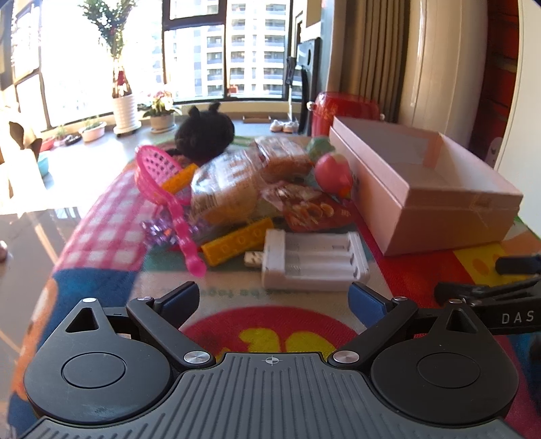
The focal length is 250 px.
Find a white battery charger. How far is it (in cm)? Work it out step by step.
Location: (313, 262)
Endpoints: (261, 259), (368, 262)
Size in the image = √((368 − 261)² + (262 − 259)²) = 107 px
Physical size ≈ 7.5 cm
Depth = focal length × physical size / size in the image = 250 × 7.5 / 107 = 17.5 cm
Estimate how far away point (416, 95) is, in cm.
74.9
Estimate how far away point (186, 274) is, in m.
0.18
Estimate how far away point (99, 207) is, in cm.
25.3
